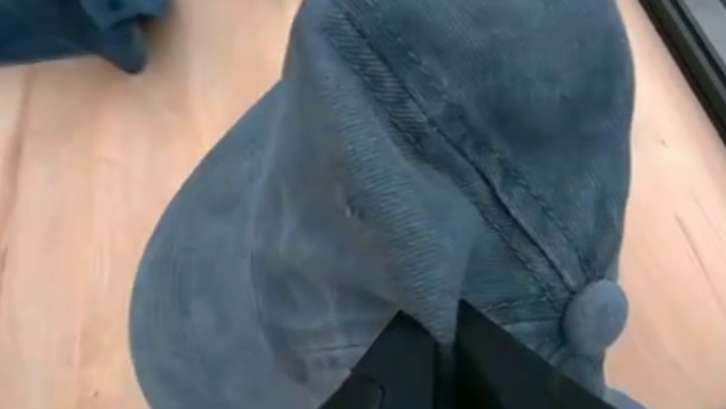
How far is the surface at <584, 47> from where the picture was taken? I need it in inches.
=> about 4.3in
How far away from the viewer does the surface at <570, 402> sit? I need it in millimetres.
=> about 64mm
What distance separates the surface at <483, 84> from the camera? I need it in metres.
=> about 0.104m
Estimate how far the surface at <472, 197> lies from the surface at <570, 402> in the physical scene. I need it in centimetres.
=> about 4.7cm
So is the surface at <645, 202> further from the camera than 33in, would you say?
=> no
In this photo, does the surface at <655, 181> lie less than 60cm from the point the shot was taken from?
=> yes
